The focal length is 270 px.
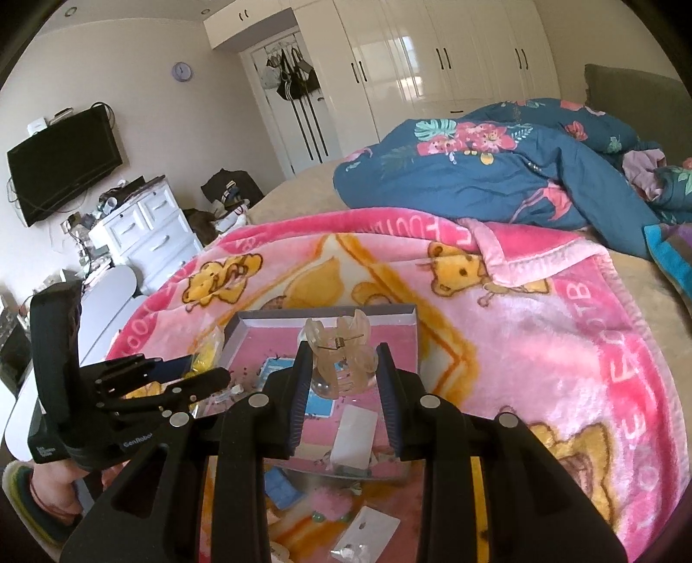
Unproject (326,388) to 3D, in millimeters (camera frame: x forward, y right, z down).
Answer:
(121, -8, 50)

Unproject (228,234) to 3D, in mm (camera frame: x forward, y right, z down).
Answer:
(756, -357, -154)

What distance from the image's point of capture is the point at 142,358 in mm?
187

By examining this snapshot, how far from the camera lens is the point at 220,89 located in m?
2.03

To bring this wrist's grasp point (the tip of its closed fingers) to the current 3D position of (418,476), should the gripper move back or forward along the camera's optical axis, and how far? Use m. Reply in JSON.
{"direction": "forward", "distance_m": 0.078}

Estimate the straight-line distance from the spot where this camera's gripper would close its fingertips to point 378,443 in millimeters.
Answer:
180

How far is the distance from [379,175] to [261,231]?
36.8 cm

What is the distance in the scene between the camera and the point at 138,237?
3.698 ft

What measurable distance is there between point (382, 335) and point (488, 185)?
13.87 inches

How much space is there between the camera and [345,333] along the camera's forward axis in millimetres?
127

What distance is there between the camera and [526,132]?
1.184 feet

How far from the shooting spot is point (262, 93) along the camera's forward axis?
8.487 feet

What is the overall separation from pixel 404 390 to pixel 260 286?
511 millimetres

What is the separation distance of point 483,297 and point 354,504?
0.32 metres

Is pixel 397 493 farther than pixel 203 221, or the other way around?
pixel 203 221

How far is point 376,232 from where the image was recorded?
54.8cm

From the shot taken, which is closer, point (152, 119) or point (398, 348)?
point (398, 348)

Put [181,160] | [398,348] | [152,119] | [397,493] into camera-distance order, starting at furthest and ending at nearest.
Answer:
1. [181,160]
2. [152,119]
3. [398,348]
4. [397,493]

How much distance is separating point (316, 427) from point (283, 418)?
0.24 metres

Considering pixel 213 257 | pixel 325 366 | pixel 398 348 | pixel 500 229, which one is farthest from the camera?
pixel 213 257

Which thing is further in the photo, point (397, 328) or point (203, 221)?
point (203, 221)

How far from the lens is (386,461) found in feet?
0.75

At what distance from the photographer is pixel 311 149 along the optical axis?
3053mm

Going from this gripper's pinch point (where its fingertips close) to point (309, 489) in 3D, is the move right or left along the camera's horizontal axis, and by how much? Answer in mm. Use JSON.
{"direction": "left", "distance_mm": 36}

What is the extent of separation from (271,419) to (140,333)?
2.061ft

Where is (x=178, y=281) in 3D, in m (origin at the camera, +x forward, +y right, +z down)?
(0.603, -0.436, -0.009)

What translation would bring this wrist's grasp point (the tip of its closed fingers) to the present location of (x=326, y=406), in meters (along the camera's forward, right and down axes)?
(0.168, -0.022, 0.111)
